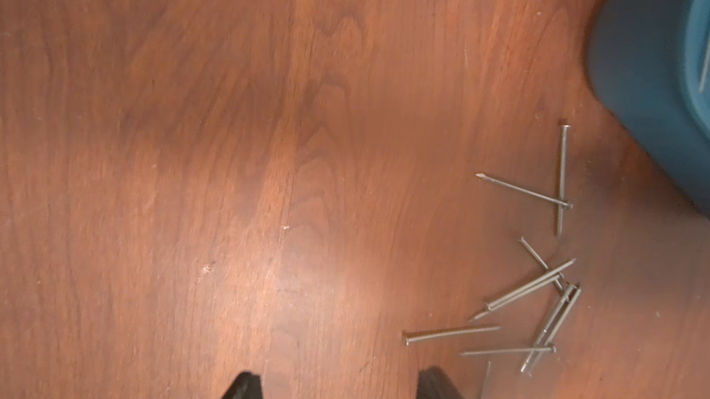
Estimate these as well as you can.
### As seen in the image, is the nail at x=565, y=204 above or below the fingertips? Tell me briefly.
In the image, the nail at x=565, y=204 is above the fingertips.

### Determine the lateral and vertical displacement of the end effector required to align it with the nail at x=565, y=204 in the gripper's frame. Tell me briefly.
Move the gripper 5.9 in right and 1.5 in down.

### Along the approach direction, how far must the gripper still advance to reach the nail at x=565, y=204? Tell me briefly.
5.7 in.

